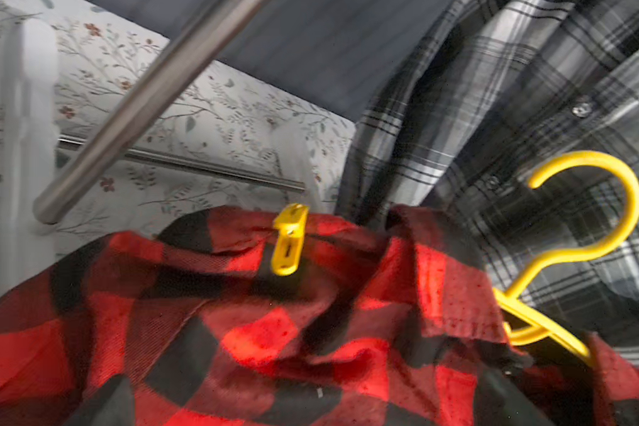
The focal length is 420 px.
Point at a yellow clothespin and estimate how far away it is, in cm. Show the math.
Pixel: (290, 221)
Endpoints: (280, 275), (293, 204)
Apparent size = √((293 - 280)² + (275 - 204)²) = 72 px
Actual size ≈ 3.7 cm
Distance = focal length × actual size / apparent size = 420 × 3.7 / 72 = 21.6 cm
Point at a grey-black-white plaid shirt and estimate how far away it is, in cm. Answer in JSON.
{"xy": [575, 50], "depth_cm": 39.4}
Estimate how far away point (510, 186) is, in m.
0.40
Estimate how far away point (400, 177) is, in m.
0.44
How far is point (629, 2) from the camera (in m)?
0.37
